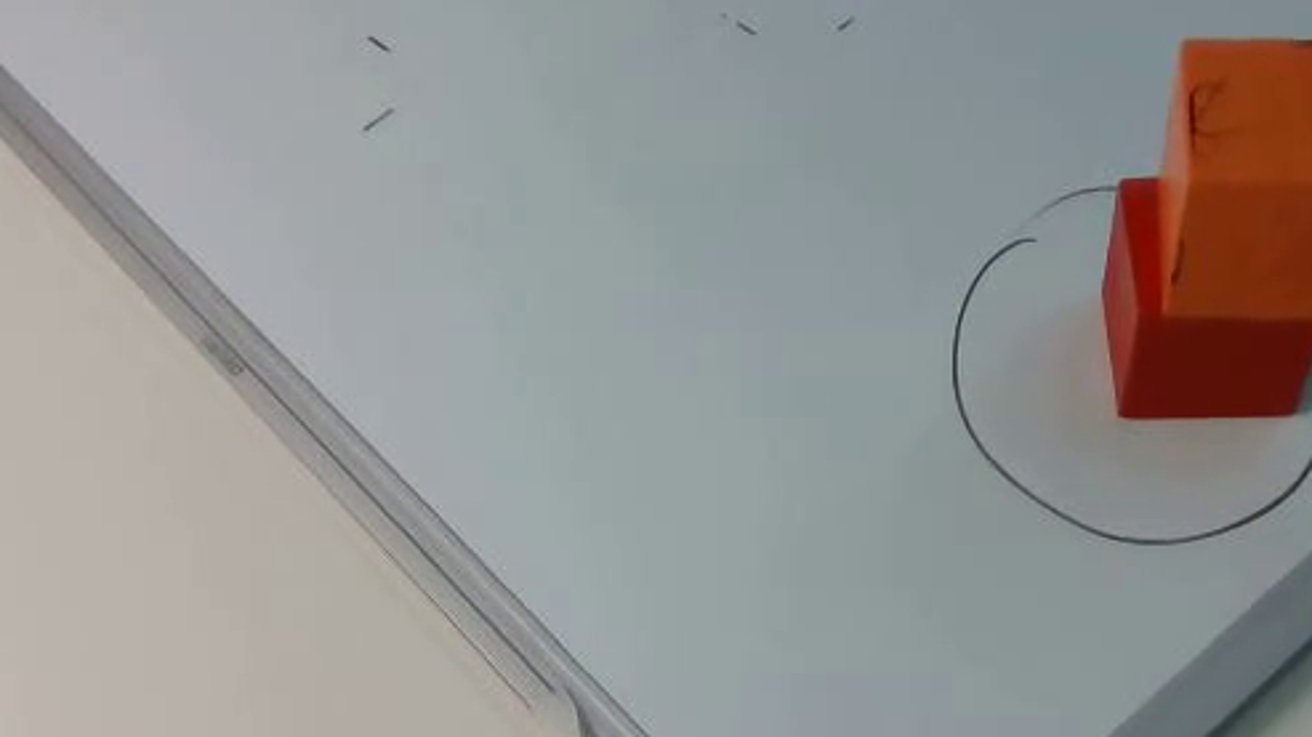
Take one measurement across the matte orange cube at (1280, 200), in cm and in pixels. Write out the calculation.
Physical size ≈ 7.0 cm
Edges: (1280, 41), (1280, 317)
Size in pixels = 317 − 41 = 276 px
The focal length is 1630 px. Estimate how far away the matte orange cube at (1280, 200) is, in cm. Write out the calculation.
Depth = focal length × physical size ÷ size in pixels = 1630 × 7.0 ÷ 276 = 41.3 cm
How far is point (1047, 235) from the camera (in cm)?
52.6
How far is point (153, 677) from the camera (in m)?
0.47
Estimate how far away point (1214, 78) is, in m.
0.41
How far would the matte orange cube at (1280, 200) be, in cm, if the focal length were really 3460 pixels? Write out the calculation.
Depth = focal length × physical size ÷ size in pixels = 3460 × 7.0 ÷ 276 = 87.8 cm
